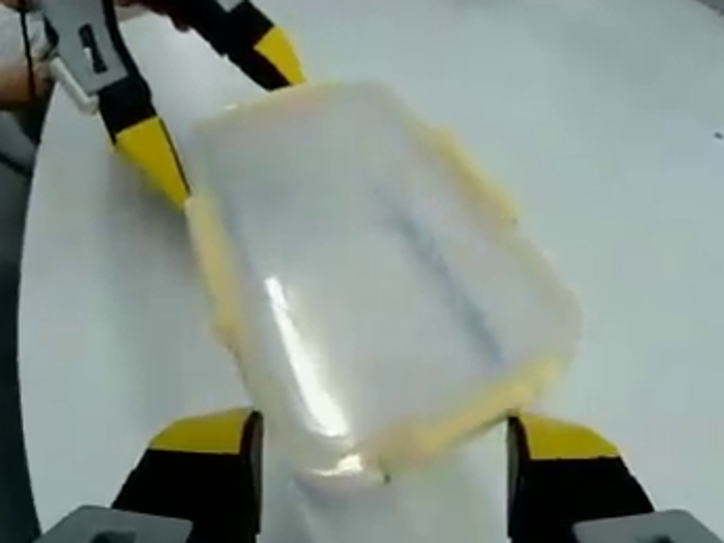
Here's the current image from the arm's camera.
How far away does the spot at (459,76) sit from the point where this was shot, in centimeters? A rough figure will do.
35 centimeters
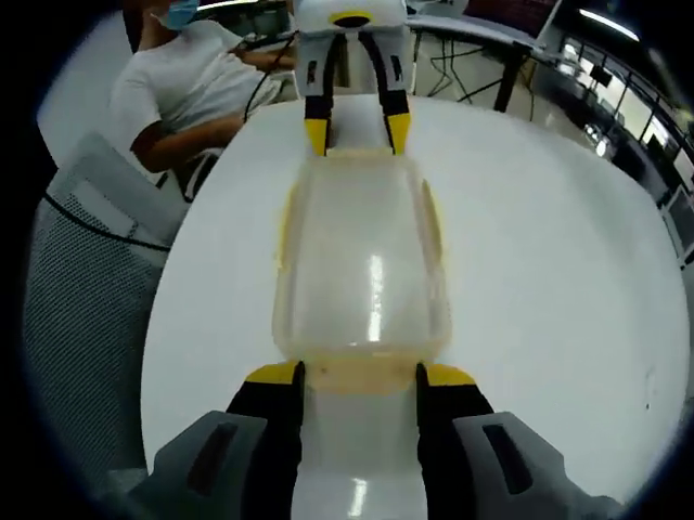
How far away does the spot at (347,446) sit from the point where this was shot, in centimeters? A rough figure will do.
10 centimeters
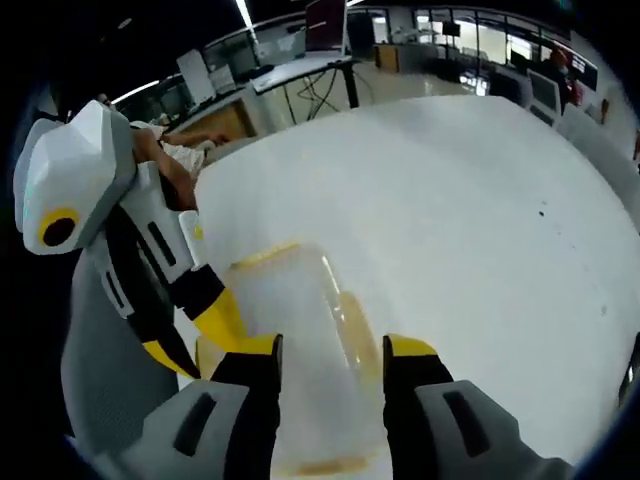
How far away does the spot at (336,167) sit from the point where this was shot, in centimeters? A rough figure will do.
34 centimeters
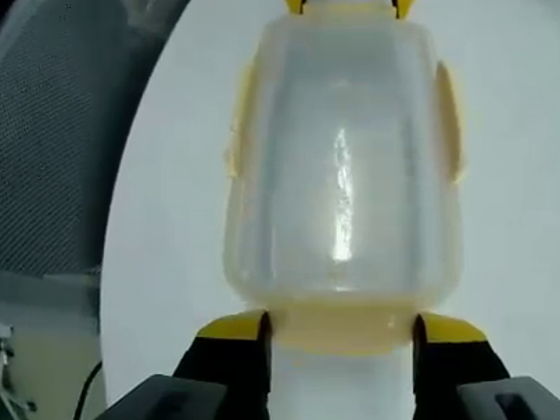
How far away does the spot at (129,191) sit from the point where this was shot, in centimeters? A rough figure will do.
23 centimeters
